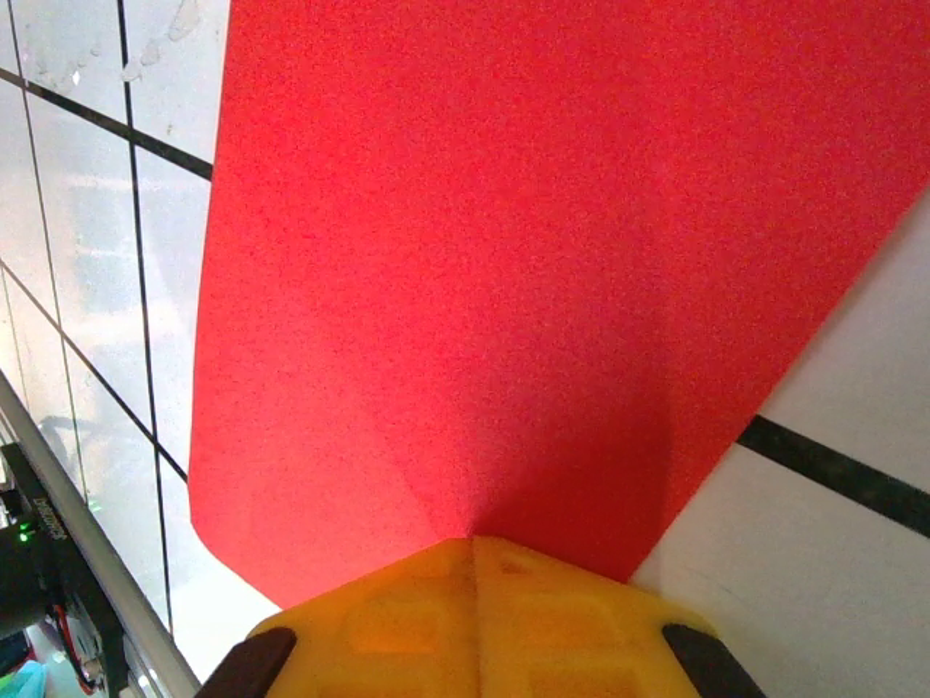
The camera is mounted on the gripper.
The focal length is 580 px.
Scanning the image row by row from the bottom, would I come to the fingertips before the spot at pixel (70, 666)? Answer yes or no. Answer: No.
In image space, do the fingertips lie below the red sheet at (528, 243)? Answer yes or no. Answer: Yes.
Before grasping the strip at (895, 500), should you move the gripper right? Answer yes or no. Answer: Yes.
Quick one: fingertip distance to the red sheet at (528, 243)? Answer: 5.3 cm.
